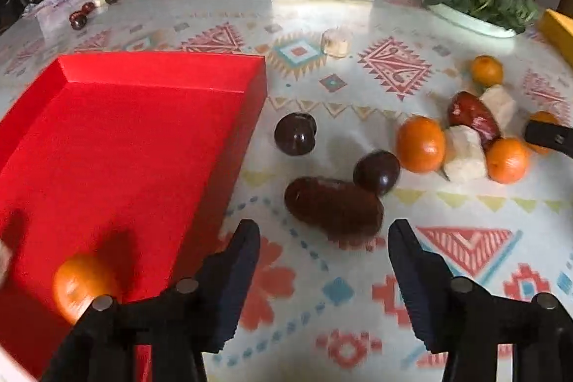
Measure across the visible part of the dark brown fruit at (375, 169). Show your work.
True size ≈ 2.2 cm
Opposite edges: (359, 161), (396, 180)
Size in pixels = √((396 - 359)² + (180 - 161)²) = 42 px
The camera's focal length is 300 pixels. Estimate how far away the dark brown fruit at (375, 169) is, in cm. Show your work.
Depth = focal length × true size / size in pixels = 300 × 2.2 / 42 = 15.7 cm
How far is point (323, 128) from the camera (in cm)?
20.4
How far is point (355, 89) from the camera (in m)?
0.23
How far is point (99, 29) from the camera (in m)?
0.30
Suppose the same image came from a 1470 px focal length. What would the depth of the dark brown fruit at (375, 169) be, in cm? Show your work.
Depth = focal length × true size / size in pixels = 1470 × 2.2 / 42 = 77.0 cm
